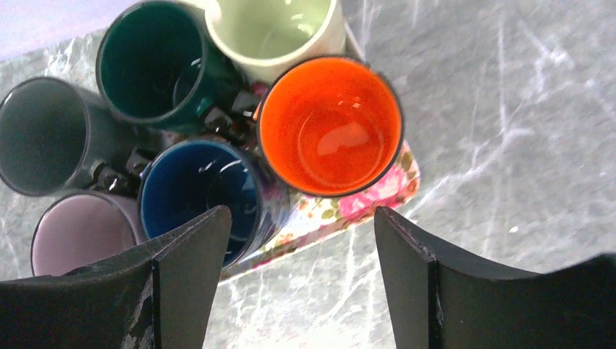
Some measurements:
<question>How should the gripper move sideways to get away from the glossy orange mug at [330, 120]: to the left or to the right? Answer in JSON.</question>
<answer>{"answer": "left"}</answer>
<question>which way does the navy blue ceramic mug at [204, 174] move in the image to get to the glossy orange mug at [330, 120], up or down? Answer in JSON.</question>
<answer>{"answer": "up"}</answer>
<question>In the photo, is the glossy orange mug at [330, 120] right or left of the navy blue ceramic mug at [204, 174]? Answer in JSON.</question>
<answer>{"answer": "right"}</answer>
